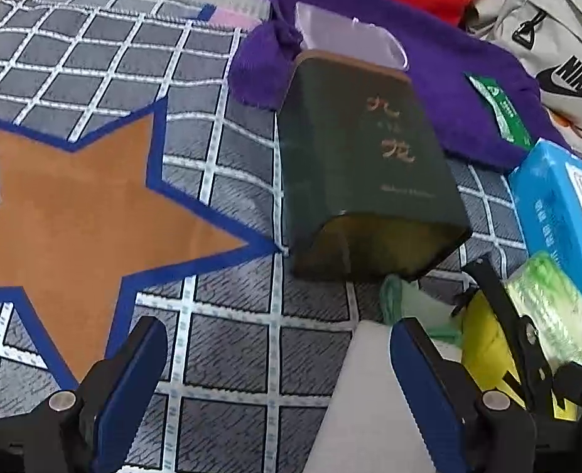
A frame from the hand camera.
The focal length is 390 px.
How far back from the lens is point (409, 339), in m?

0.103 m from the camera.

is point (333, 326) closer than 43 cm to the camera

yes

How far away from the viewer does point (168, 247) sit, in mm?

Maybe 183 mm.

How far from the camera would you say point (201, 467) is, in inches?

5.4 in, roughly.

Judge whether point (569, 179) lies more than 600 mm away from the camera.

no

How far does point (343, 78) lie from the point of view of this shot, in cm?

20.1 cm, roughly.

